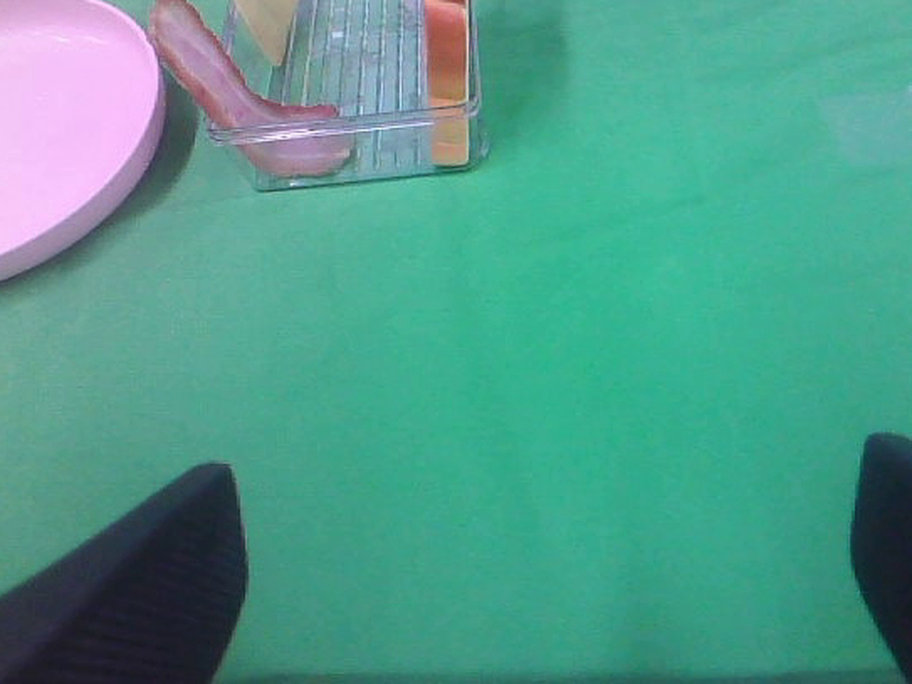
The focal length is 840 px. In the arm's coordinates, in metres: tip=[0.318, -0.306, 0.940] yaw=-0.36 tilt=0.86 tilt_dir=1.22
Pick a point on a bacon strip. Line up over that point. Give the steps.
Bacon strip: at (180, 34)
Where the gripper would land: (525, 651)
Offset right in the picture: about -0.155 m
Offset up in the picture: about 0.256 m
Picture right, in the arm's axes = (cos(yaw), sin(yaw)) = (cos(-0.36), sin(-0.36)) = (0.936, -0.352)
Picture up, in the arm's axes = (-sin(yaw), cos(yaw)) = (0.352, 0.936)
Move = offset right * picture right + offset up * picture up = -0.155 * (0.936, -0.352) + 0.256 * (0.352, 0.936) = (-0.055, 0.294) m
New position = tip + move = (0.318, -0.306) + (-0.055, 0.294) = (0.263, -0.012) m
Length of the move = sqrt((-0.055)^2 + 0.294^2) = 0.299 m
Already lined up (within 0.02 m)? 0.299 >= 0.02, so no
